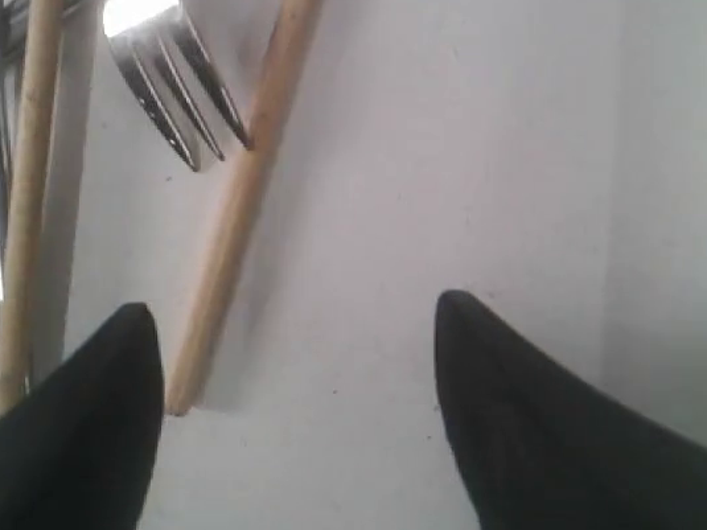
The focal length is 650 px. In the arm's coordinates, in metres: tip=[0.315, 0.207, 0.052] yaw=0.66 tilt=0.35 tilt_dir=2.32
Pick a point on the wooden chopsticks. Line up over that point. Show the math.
Wooden chopsticks: pixel (251, 169)
Going straight down, the gripper lands at: (288, 328)
Error right in the image: about -0.010 m
Error up in the image: about 0.041 m
Image right, in the arm's axes = (cos(yaw), sin(yaw)) = (cos(0.66), sin(0.66)) = (0.790, 0.613)
Image up, in the arm's axes = (-sin(yaw), cos(yaw)) = (-0.613, 0.790)
Move = error right * image right + error up * image up = -0.010 * (0.790, 0.613) + 0.041 * (-0.613, 0.790) = (-0.033, 0.026) m
New position = tip + move = (0.315, 0.207) + (-0.033, 0.026) = (0.282, 0.233) m
Length of the move = sqrt((-0.033)^2 + 0.026^2) = 0.042 m
Lined up before moving (within 0.02 m)? 0.042 >= 0.02, so no
